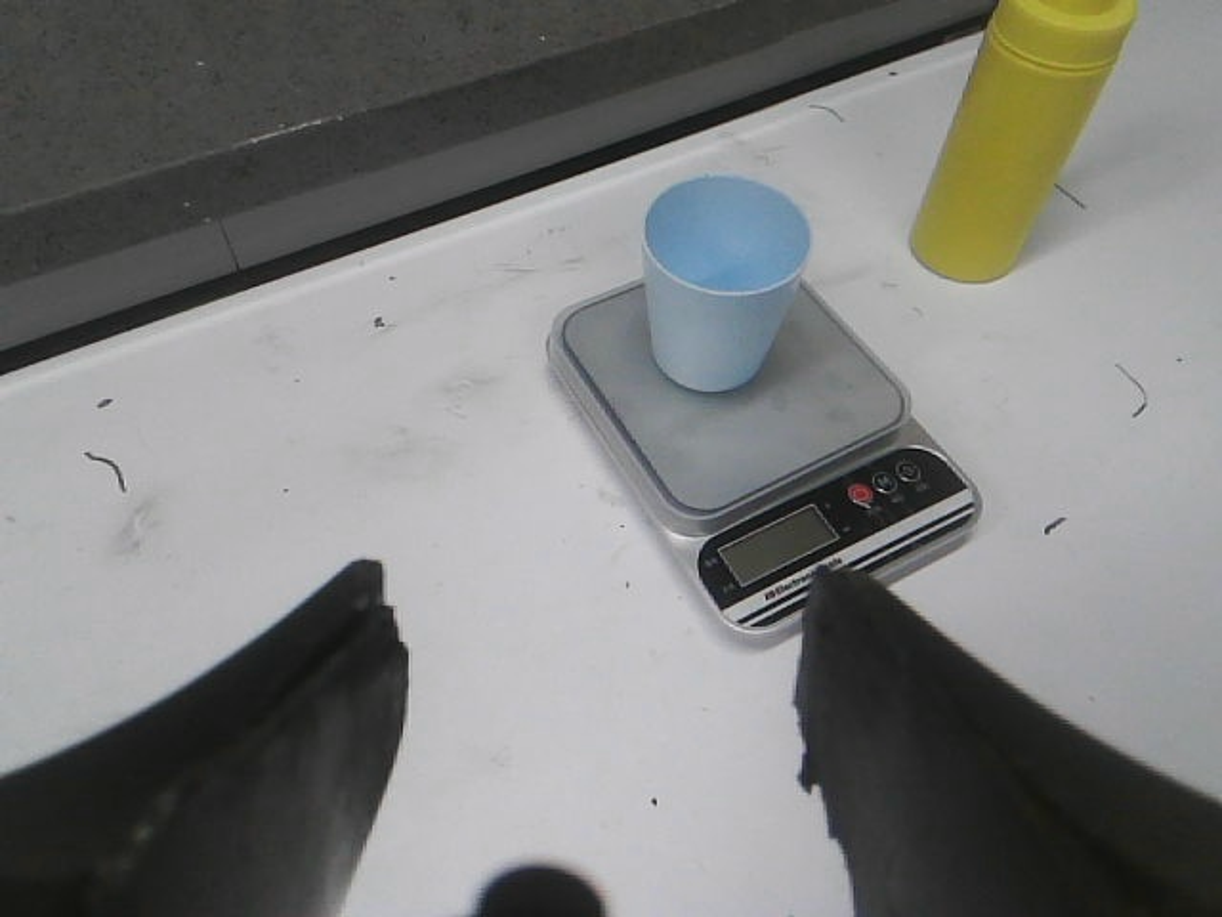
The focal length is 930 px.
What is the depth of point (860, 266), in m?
0.572
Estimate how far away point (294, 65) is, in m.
0.518
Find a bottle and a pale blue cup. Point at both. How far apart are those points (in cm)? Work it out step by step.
Bottle: at (1045, 58), depth ≈ 44.6 cm
Pale blue cup: at (728, 239), depth ≈ 44.1 cm
Offset across the image ≈ 17.3 cm
Depth offset = 44.6 - 44.1 = 0.5 cm
Distance = √(offset across the image² + depth offset²) = √(17.3² + 0.5²) = 17.3 cm
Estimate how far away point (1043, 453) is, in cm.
49.0
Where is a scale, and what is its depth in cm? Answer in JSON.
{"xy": [774, 478], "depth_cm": 43.4}
